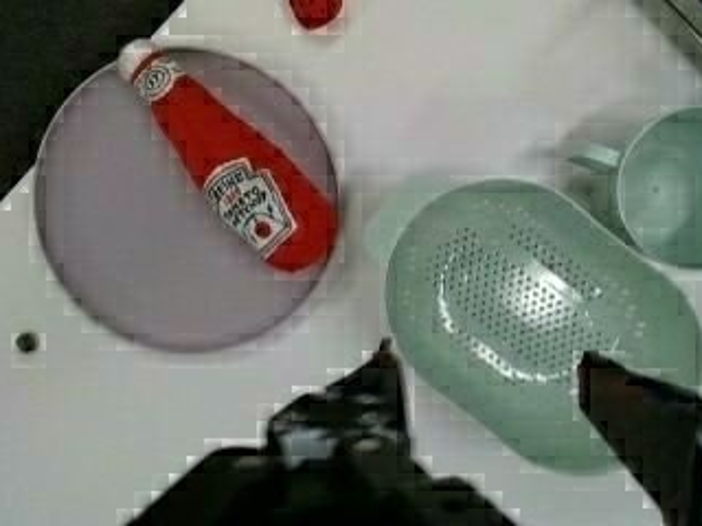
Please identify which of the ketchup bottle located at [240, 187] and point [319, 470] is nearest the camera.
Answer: Point [319, 470]
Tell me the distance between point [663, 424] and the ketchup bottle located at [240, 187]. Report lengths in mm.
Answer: 435 millimetres
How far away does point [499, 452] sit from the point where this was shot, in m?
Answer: 0.59 metres
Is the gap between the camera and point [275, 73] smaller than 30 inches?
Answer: Yes
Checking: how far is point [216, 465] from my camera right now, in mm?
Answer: 105 millimetres
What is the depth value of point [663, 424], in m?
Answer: 0.14 metres
